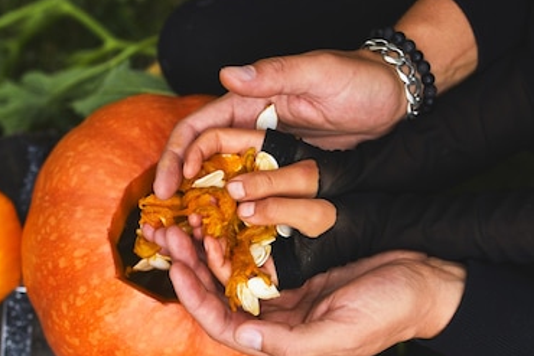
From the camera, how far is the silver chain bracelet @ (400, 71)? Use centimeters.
85.0cm

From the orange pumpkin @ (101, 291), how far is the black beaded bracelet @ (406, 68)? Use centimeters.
23.7cm

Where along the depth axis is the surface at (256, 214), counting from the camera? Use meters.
0.760m

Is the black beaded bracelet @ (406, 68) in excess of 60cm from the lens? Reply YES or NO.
YES

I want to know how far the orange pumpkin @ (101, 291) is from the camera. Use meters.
0.844m

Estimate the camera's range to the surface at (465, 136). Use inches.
34.3in

